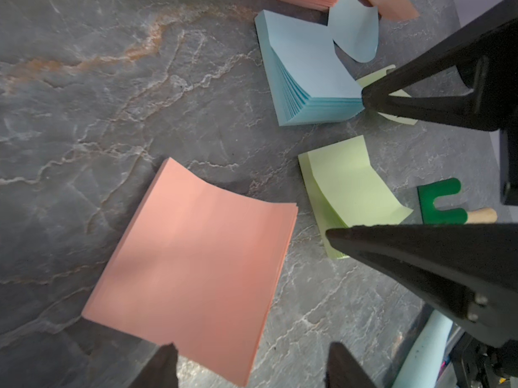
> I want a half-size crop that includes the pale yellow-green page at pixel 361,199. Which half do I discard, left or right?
Left.
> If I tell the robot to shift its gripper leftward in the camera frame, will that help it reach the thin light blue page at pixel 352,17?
No.
